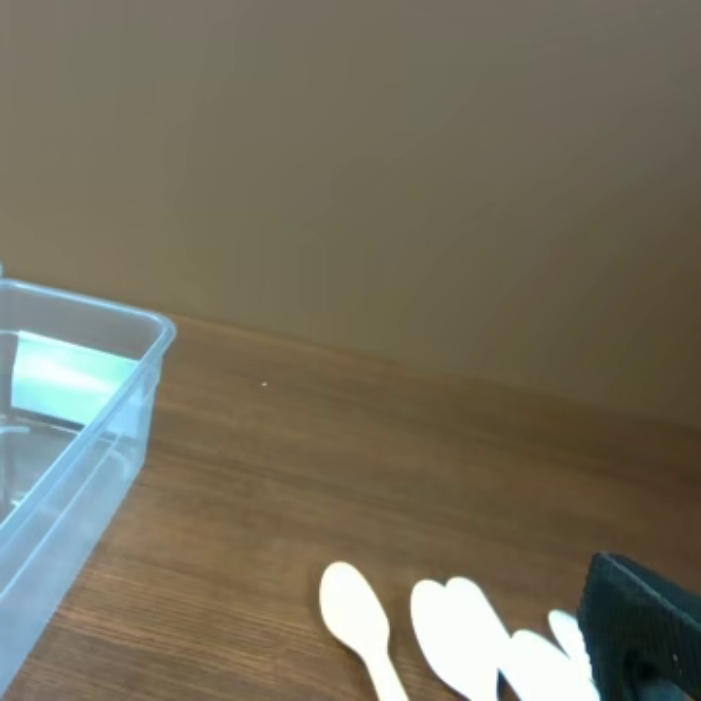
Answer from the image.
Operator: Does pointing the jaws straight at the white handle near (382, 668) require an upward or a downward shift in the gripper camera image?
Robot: Down.
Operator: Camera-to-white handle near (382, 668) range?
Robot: 0.30m.
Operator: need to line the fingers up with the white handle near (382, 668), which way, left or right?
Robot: Right.
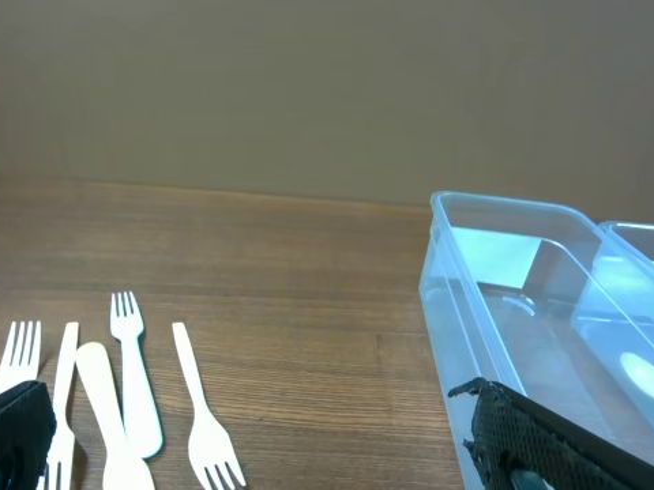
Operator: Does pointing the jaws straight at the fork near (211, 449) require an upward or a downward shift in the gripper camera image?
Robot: Down.
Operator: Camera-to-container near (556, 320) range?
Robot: 0.41m.
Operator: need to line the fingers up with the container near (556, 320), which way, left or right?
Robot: Right.
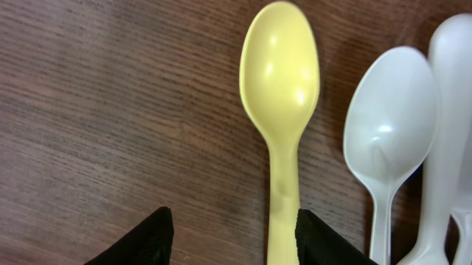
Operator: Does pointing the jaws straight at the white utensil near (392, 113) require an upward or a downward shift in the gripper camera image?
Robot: Up.
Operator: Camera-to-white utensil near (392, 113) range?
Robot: 0.10m.
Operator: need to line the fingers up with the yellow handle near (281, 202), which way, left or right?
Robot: Right.
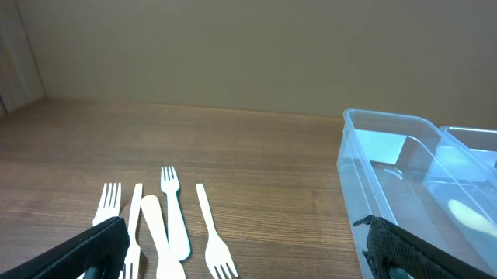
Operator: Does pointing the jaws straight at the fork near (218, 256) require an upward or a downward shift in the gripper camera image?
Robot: Down.
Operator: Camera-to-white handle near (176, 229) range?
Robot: 0.29m.
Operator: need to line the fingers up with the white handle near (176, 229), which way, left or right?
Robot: Left.
